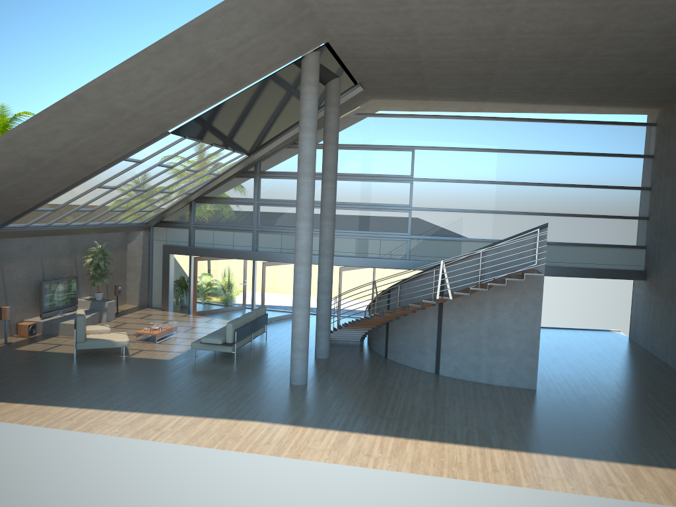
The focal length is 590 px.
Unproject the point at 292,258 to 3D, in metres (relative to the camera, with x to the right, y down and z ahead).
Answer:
(-1.43, 0.16, 18.54)

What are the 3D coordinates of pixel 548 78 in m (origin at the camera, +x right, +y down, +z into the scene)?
(5.12, -4.25, 14.25)

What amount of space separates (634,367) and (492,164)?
22.8 feet

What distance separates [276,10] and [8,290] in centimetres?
1088

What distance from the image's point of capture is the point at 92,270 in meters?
18.0

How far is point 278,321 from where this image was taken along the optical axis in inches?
757

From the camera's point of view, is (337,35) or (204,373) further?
(204,373)

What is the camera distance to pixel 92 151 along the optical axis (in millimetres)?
11706

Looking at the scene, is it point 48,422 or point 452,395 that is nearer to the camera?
point 48,422

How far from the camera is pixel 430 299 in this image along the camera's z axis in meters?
12.6

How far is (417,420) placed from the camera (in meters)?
10.6

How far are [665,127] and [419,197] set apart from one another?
725cm

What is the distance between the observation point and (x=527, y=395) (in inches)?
487

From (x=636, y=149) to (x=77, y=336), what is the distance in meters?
16.5

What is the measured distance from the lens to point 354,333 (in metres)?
15.8

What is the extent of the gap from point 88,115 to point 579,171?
14001mm

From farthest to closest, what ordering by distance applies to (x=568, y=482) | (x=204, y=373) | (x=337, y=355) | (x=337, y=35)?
(x=337, y=355) → (x=204, y=373) → (x=337, y=35) → (x=568, y=482)

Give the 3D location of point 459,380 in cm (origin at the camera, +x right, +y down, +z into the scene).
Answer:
(274, 287, 1323)

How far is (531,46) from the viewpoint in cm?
1161

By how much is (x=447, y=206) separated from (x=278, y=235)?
5.45m

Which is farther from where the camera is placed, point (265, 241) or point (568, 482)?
point (265, 241)

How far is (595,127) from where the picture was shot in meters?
17.7

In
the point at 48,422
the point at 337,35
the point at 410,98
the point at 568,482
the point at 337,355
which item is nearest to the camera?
the point at 568,482
